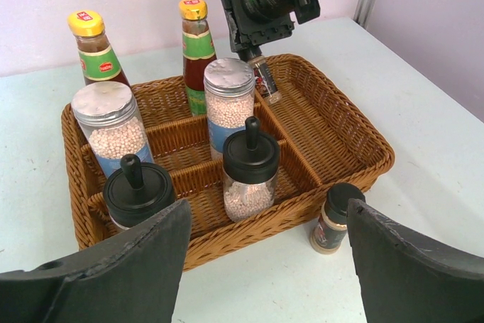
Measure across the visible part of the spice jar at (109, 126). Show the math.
Real size ≈ 5.5 cm
Opposite edges: (85, 135), (139, 117)
Size in pixels = √((139 - 85)² + (135 - 117)²) = 57 px
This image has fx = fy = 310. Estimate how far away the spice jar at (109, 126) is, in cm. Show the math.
Depth = focal length × real size / size in pixels = 310 × 5.5 / 57 = 29.9 cm
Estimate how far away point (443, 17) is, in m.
0.65
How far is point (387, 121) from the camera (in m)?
0.56
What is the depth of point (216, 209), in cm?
40.6
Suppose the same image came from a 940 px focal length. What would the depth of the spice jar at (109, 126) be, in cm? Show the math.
Depth = focal length × real size / size in pixels = 940 × 5.5 / 57 = 90.7 cm
